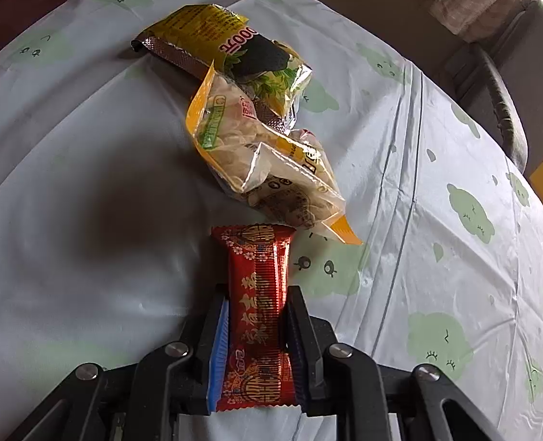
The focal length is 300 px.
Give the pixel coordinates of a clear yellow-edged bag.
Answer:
(267, 158)

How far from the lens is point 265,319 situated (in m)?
0.106

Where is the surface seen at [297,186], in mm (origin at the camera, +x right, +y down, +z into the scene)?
(11, -14, 123)

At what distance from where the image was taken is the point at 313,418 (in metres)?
0.110

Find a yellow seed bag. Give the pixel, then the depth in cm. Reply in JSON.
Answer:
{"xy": [224, 43], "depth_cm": 14.5}

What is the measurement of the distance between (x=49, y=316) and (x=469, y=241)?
0.270 m

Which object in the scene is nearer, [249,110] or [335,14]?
[249,110]

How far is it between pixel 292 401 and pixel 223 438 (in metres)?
0.033

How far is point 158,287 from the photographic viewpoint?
4.39 inches

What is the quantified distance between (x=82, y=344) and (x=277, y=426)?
87 millimetres

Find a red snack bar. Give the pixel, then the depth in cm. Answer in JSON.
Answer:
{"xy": [260, 312], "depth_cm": 10.7}

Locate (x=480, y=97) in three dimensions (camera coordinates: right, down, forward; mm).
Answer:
(661, -378, 694)

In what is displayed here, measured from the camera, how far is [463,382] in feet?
0.477

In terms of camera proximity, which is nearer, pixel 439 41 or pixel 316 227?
pixel 316 227

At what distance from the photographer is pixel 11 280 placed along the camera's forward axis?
0.285ft

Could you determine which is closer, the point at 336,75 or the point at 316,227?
the point at 316,227

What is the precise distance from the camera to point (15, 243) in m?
0.093

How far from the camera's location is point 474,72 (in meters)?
0.757

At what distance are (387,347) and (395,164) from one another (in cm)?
12.4

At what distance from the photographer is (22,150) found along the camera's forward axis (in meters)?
0.109
